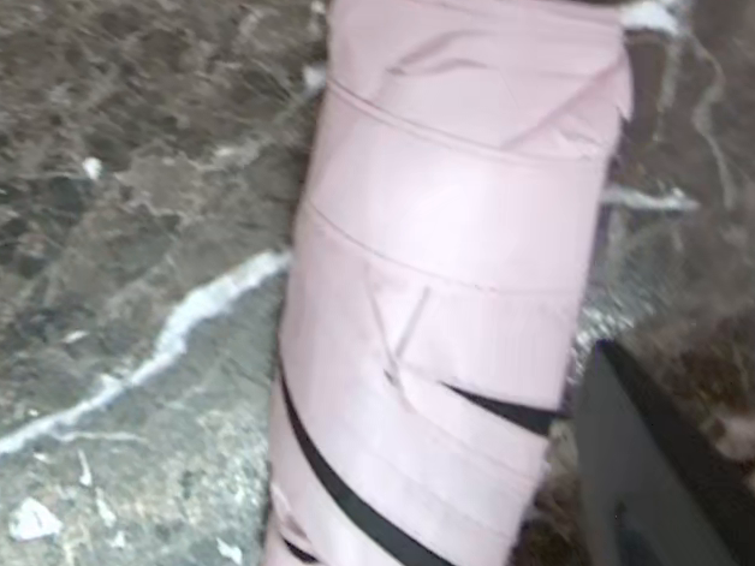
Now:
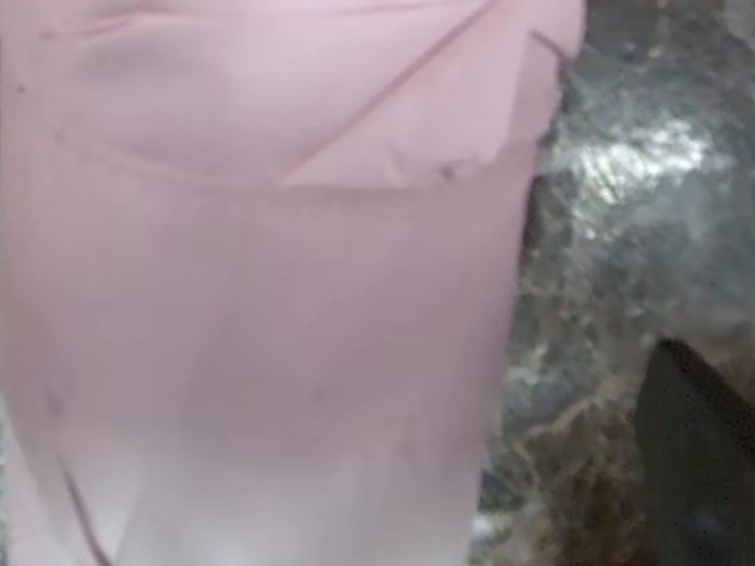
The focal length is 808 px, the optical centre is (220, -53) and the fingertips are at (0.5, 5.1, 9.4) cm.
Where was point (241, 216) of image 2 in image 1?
[487, 170]
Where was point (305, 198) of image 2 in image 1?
[515, 160]
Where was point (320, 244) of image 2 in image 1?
[522, 189]
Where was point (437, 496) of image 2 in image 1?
[555, 344]
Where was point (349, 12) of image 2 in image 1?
[543, 78]
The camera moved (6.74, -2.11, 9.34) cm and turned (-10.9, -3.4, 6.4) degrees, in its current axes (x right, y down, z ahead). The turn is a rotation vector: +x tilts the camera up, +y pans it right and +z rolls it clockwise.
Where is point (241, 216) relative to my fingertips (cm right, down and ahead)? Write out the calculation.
Same point in image 1: (487, 170)
Lens distortion: small
Without the rotation = (487, 170) rotated by (10.9, 3.4, -6.4) degrees = (547, -19)
Parallax in x = 547 − 241 = 306 px
Pixels from centre = 547 − 220 = 327 px
Depth = (focal length × move right − pixels from centre × move ahead) / parallax = (808 × 6.74 − 327 × 9.34) / 306 = (5445.92 − 3054.18) / 306 = 2391.74 / 306 = 7.8 cm
Right of the camera ≈ 0.2 cm
Down from the camera ≈ 2.4 cm
From the fingertips = (right, down, depth) − fingertips = (0.2, 2.4, 7.8) − (0.5, 5.1, 9.4) = (-0.3, -2.7, -1.6) cm
Between the fingers? no
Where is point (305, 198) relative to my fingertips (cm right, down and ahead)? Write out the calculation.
Same point in image 1: (515, 160)
Lens distortion: small
Without the rotation = (515, 160) rotated by (10.9, 3.4, -6.4) degrees = (575, -31)
Parallax in x = 575 − 305 = 270 px
Pixels from centre = 575 − 220 = 355 px
Depth = (focal length × move right − pixels from centre × move ahead) / parallax = (808 × 6.74 − 355 × 9.34) / 270 = (5445.92 − 3315.7) / 270 = 2130.22 / 270 = 7.9 cm
Right of the camera ≈ 0.8 cm
Down from the camera ≈ 2.3 cm
From the fingertips = (right, down, depth) − fingertips = (0.8, 2.3, 7.9) − (0.5, 5.1, 9.4) = (0.3, -2.8, -1.5) cm
Between the fingers? no
